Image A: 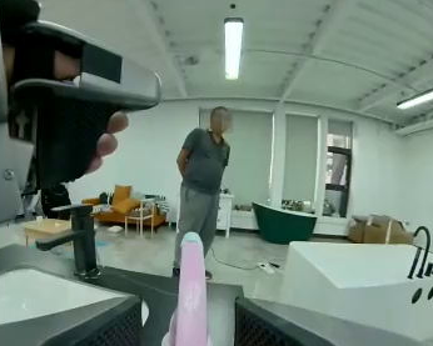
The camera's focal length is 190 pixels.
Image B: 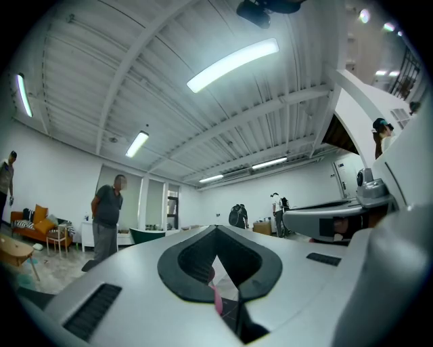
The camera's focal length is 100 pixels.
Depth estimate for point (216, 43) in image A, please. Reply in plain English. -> Around 2.44 metres.
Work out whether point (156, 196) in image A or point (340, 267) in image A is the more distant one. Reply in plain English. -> Point (156, 196) in image A is deeper.
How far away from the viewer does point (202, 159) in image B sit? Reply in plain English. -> Roughly 3.50 metres from the viewpoint.
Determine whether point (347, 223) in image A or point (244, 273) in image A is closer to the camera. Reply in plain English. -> That would be point (244, 273) in image A.
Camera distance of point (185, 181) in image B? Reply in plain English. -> The camera is 4.90 metres from point (185, 181) in image B.
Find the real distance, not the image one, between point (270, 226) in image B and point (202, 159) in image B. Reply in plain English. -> Somewhere around 3.61 metres.
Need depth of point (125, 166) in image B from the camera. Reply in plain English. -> 3.00 metres, roughly.
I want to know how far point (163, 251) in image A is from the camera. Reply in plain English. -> Maybe 2.44 metres.
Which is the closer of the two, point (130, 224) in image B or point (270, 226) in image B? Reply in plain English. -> Point (130, 224) in image B is closer.
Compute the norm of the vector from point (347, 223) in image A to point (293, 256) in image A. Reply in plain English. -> Close to 3.56 metres.
